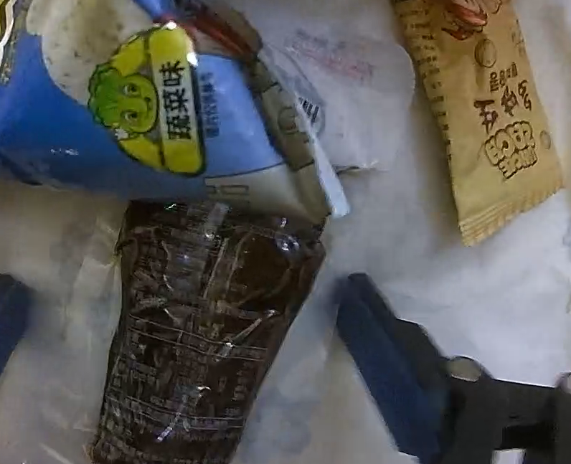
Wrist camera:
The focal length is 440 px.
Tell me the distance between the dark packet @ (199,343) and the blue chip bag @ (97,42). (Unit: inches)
The distance is about 2.4 inches.

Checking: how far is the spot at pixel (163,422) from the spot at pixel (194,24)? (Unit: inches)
approx 3.1 inches

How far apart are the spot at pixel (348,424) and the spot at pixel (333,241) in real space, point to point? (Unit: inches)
~2.0 inches

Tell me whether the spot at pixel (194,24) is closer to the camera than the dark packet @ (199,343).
yes

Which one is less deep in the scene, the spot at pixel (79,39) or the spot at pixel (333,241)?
I'd say the spot at pixel (79,39).

